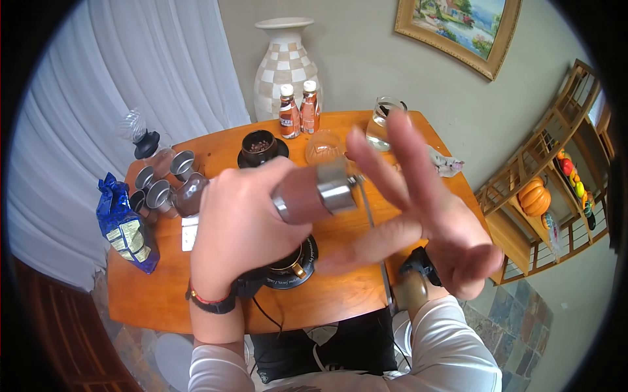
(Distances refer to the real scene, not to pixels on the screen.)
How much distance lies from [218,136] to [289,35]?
66.3 centimetres

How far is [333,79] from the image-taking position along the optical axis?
1.00 meters

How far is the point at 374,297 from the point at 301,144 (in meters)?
0.42

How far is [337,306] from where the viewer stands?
1.200 feet

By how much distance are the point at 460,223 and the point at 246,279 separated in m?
0.23

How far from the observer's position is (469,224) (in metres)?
0.09

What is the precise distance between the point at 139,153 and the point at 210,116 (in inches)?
40.20

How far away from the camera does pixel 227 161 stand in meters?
0.55

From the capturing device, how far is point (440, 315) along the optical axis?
233 mm

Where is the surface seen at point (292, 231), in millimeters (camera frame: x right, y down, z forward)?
(-22, 26, 185)

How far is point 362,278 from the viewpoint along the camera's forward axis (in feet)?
1.29

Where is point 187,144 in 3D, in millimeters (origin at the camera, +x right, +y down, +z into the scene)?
(-423, -193, 544)

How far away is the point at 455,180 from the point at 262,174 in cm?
60.1

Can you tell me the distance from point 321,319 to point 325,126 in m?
0.52

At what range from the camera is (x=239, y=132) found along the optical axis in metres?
0.61

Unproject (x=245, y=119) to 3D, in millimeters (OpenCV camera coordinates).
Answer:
(-572, -683, 1464)

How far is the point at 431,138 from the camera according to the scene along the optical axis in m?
0.59

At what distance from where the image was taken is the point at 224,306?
0.20 meters
